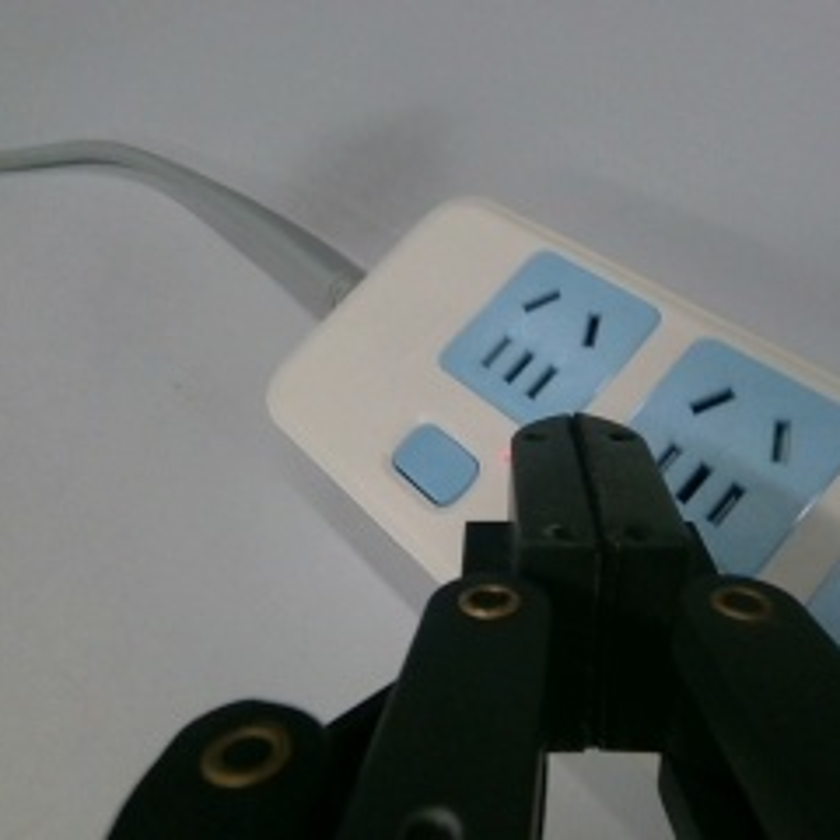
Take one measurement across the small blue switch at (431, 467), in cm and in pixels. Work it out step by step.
True span ≈ 1.2 cm
Opposite edges: (413, 486), (457, 441)
Span in pixels = √((457 − 413)² + (486 − 441)²) = 63 px
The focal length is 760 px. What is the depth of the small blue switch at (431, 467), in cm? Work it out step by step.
Depth = focal length × true span ÷ span in pixels = 760 × 1.2 ÷ 63 = 14.5 cm
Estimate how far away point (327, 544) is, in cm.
17.8
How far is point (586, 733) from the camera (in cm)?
7.8
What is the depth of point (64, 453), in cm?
22.5
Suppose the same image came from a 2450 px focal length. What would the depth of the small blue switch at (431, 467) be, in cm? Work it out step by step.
Depth = focal length × true span ÷ span in pixels = 2450 × 1.2 ÷ 63 = 46.7 cm
